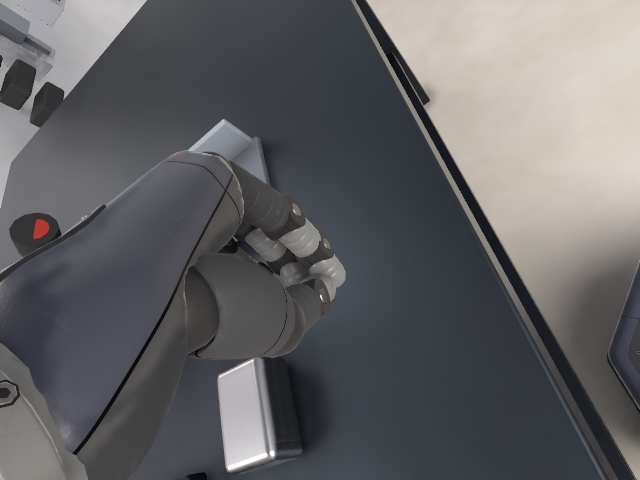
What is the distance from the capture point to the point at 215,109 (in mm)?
632

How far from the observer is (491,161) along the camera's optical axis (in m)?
1.163

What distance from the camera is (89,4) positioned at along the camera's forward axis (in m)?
2.126

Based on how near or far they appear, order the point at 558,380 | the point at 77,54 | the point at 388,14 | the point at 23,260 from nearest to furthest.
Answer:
the point at 23,260 → the point at 558,380 → the point at 388,14 → the point at 77,54

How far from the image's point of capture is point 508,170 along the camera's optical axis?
1125 millimetres

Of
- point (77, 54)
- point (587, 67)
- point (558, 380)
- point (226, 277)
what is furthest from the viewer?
point (77, 54)

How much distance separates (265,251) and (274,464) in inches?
9.50

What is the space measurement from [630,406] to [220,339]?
103.1 cm

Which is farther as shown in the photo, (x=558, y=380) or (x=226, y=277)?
(x=558, y=380)

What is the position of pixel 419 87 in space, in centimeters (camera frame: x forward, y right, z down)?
(129.5, 32.4, -49.6)

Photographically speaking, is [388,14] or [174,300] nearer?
[174,300]

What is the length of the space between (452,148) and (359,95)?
35.08 inches

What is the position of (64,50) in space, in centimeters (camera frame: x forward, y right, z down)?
(228.7, -146.7, -108.8)

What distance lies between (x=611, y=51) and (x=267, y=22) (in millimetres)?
979

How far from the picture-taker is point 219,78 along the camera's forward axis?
65.6 cm

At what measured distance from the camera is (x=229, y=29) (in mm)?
690

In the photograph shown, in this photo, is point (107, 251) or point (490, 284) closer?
point (107, 251)

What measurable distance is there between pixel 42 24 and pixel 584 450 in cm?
284.1

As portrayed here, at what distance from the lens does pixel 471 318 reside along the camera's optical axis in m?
0.305

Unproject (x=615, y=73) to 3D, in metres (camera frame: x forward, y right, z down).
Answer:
(1.039, 0.771, -0.434)

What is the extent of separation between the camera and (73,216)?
841 millimetres

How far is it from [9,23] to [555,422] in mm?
1704

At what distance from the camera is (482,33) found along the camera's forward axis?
1.321 metres
